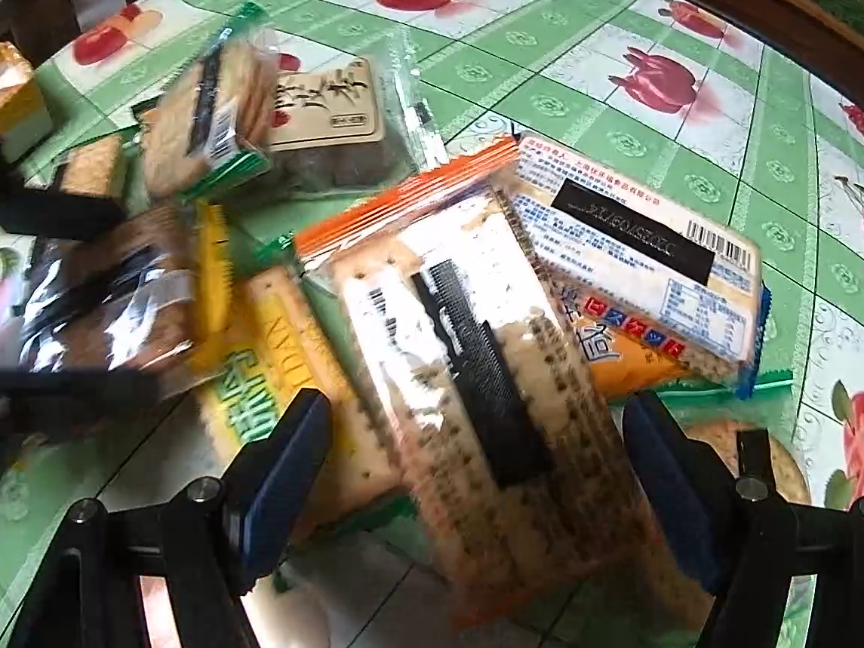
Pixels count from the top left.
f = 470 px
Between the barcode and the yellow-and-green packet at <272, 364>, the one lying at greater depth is the barcode.
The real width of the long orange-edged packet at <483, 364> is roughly 0.051 m.
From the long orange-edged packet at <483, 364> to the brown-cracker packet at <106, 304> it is 0.113 m.
